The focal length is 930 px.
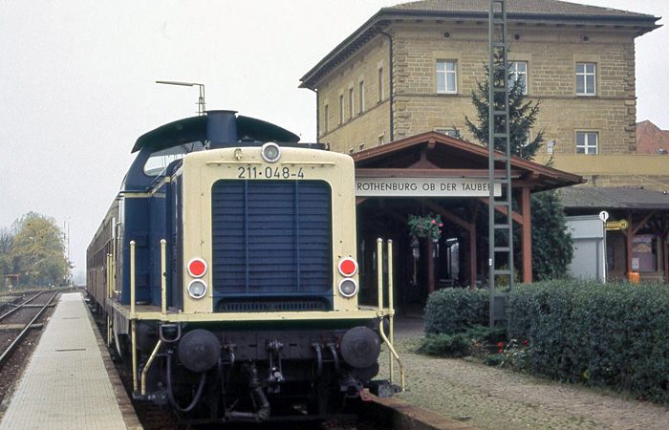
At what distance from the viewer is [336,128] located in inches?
2012

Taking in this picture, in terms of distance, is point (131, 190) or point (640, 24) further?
point (640, 24)

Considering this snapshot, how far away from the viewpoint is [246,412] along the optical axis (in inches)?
344

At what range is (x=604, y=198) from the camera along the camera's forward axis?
32031mm

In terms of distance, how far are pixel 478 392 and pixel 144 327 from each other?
387cm

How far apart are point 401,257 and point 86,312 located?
12845mm

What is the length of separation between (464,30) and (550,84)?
16.1ft

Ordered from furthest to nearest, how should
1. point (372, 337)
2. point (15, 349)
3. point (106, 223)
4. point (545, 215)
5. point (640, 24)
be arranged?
point (640, 24) > point (545, 215) > point (15, 349) > point (106, 223) > point (372, 337)

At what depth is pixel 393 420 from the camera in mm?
9336

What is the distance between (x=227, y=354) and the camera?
8.34 metres

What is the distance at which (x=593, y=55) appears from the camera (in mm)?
44250

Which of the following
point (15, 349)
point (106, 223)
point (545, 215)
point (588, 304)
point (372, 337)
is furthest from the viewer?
point (545, 215)

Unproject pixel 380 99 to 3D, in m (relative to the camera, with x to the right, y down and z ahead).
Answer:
(2.17, -5.39, 43.47)

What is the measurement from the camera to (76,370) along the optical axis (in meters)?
13.8

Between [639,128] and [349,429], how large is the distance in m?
73.1

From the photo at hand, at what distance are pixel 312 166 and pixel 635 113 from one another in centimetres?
3871

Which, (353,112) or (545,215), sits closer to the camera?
(545,215)

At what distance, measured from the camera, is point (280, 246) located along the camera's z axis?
9000 millimetres

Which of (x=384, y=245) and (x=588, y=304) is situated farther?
(x=384, y=245)

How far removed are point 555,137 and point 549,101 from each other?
5.53ft

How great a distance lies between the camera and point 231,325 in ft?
27.7

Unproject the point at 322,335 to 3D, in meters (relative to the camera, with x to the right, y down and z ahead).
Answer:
(-0.11, 1.13, 8.65)

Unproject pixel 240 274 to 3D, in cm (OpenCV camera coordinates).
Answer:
(-90, 57, 883)
